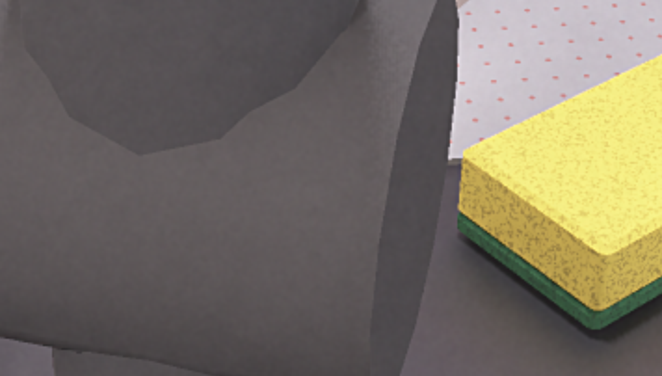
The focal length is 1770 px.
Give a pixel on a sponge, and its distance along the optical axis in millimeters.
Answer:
(633, 187), 485 millimeters

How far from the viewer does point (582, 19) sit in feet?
1.995

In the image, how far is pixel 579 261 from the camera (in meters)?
0.474

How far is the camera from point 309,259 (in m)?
0.276

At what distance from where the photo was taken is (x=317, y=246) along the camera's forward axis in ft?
0.902

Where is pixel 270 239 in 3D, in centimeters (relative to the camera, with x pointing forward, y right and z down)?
(27.6, -0.9, 0.8)

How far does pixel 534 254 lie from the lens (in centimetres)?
48.9

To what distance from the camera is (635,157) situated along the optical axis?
49.6cm

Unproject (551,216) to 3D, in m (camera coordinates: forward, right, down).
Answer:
(0.477, 0.059, 0.008)

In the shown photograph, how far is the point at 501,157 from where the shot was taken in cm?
49.5

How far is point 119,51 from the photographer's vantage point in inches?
10.55
